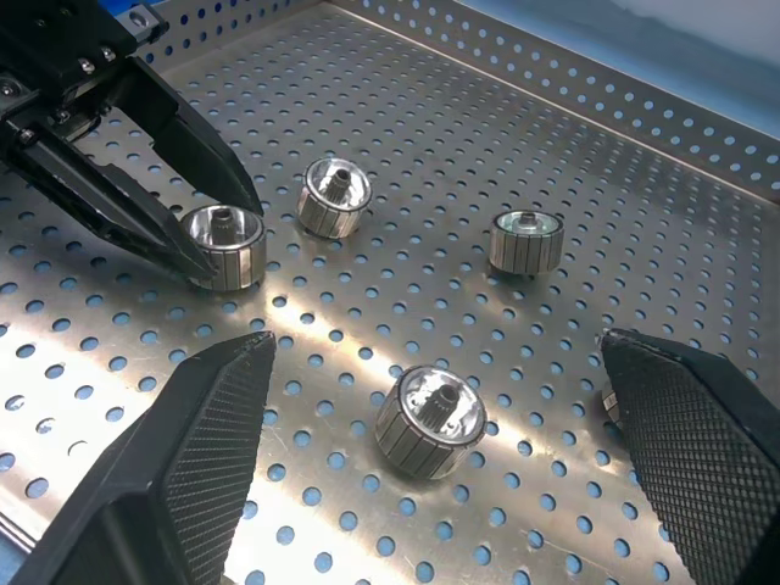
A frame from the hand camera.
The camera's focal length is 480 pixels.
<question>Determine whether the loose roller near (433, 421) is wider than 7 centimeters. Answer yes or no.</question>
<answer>no</answer>
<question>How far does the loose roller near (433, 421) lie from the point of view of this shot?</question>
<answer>17.2 centimeters</answer>
